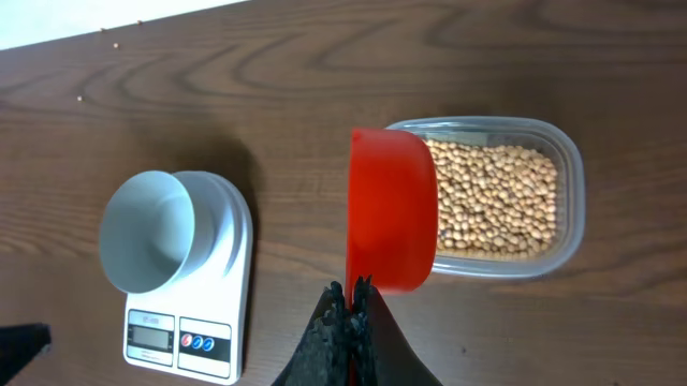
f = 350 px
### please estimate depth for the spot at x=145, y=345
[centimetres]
Approx. 38.7 cm

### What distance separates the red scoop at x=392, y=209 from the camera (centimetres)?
Approx. 10.8 cm

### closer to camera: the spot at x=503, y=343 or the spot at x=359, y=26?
The spot at x=503, y=343

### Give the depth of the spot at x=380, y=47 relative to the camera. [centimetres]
Approx. 38.8 cm

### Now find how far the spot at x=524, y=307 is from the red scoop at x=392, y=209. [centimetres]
Approx. 25.5 cm

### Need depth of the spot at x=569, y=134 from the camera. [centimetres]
Approx. 31.3 cm

